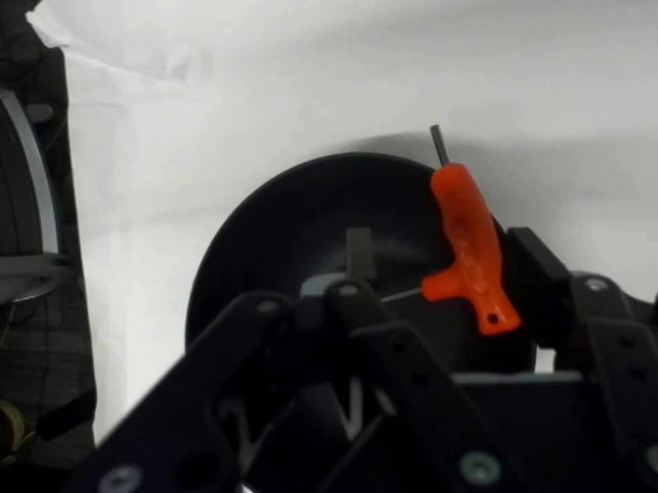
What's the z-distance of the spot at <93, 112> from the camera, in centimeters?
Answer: 44.4 cm.
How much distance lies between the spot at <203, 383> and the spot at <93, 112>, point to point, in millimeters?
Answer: 416 mm.
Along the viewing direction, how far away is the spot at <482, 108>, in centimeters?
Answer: 31.4 cm.
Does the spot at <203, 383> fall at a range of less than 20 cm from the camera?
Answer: Yes.
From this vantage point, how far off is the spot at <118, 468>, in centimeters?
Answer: 7.7 cm.
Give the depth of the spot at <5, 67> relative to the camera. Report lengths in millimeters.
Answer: 1899 mm.
